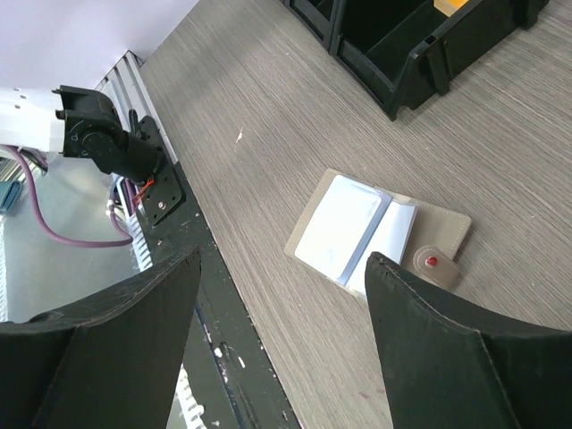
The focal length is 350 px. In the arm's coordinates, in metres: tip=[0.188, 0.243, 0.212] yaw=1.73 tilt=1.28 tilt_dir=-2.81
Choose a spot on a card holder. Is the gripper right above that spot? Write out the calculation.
Card holder: at (440, 230)
Where the gripper would land: (393, 304)
Offset right in the image ≈ 0.047 m
Offset up in the image ≈ 0.060 m
Image right, in the arm's axes = (cos(yaw), sin(yaw)) = (cos(1.73), sin(1.73)) = (-0.159, 0.987)
Image up, in the arm's axes = (-sin(yaw), cos(yaw)) = (-0.987, -0.159)
Move = offset right × image right + offset up × image up = 0.047 × (-0.159, 0.987) + 0.060 × (-0.987, -0.159) = (-0.067, 0.037) m
New position = tip + move = (0.188, 0.243) + (-0.067, 0.037) = (0.121, 0.280) m
Length of the move = √((-0.067)² + 0.037²) = 0.077 m
Lined up (within 0.02 m)? 0.077 ≥ 0.02, so no
